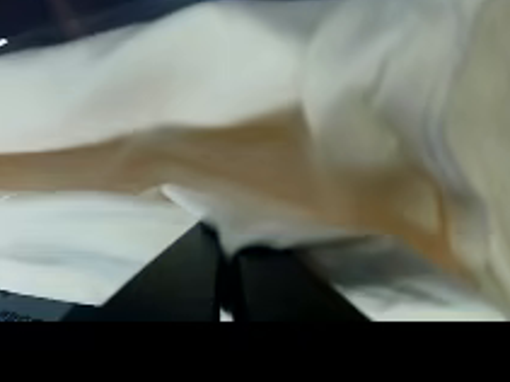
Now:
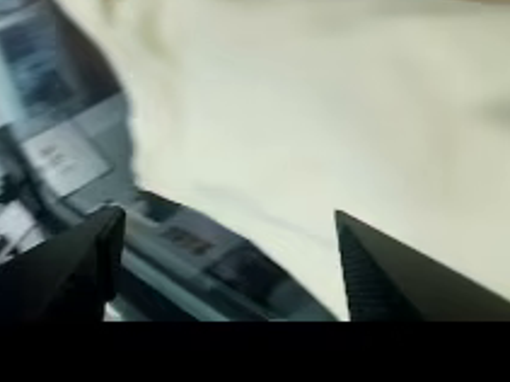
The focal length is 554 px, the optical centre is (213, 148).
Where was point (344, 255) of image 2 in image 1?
on the gripper
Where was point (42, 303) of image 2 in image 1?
on the gripper
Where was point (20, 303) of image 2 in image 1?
on the gripper
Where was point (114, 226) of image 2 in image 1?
on the gripper
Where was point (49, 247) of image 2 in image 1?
on the gripper
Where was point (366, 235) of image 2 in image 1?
on the gripper
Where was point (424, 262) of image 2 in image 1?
on the gripper
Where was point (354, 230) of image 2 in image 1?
on the gripper
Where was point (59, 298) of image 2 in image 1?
on the gripper
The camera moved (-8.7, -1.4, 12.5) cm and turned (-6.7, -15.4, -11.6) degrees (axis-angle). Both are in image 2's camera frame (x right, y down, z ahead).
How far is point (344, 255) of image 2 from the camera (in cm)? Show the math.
Match in image 1: it moves with the camera, so can't triangulate
Depth by eye ≈ 15.7 cm
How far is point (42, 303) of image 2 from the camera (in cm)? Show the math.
Match in image 1: it moves with the camera, so can't triangulate
Depth by eye ≈ 11.1 cm
